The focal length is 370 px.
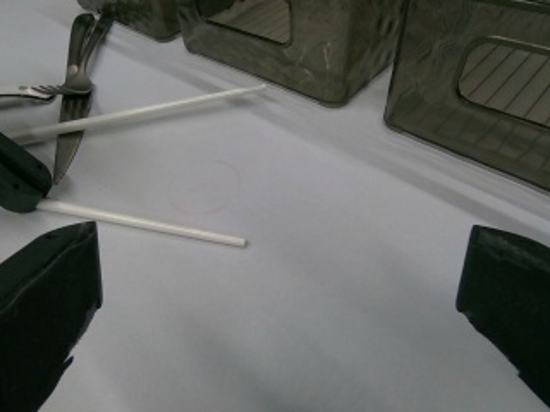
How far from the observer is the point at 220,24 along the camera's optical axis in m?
0.250

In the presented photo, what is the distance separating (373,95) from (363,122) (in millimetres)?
27

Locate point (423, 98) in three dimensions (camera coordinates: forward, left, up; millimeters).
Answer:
(193, -73, 53)

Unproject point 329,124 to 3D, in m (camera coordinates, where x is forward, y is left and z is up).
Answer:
(0.224, -0.031, 0.048)

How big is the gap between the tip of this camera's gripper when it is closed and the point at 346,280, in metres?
0.061

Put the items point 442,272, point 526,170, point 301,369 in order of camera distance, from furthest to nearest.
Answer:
point 526,170, point 442,272, point 301,369

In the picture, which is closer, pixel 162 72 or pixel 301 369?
pixel 301 369

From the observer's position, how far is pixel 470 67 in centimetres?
25.0

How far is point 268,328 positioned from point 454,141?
132 mm

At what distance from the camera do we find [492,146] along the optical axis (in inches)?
7.32

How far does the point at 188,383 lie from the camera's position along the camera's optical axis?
5.39 inches

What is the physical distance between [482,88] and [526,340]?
0.200 m

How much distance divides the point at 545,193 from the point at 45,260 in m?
0.204

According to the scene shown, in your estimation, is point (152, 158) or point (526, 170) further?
point (152, 158)

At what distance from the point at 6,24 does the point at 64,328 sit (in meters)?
0.433

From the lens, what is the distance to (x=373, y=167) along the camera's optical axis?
0.200 meters

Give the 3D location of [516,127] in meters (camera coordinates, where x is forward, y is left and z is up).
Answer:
(0.174, -0.106, 0.035)

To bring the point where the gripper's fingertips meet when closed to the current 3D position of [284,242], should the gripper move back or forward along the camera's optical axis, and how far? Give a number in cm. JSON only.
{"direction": "forward", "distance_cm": 6.1}

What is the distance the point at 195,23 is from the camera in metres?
0.264

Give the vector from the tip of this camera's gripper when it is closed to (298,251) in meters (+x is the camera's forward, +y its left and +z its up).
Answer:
(0.058, -0.012, -0.012)

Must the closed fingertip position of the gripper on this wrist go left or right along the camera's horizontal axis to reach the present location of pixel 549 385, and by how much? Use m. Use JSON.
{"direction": "right", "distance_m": 0.053}

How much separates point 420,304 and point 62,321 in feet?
0.427

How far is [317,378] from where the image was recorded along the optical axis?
136 mm

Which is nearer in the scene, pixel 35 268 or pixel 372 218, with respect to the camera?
pixel 35 268

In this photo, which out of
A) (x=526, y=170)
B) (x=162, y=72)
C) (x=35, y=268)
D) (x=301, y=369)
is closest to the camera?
(x=35, y=268)

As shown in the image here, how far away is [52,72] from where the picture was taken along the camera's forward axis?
289 millimetres

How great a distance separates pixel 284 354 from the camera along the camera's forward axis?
0.467 ft
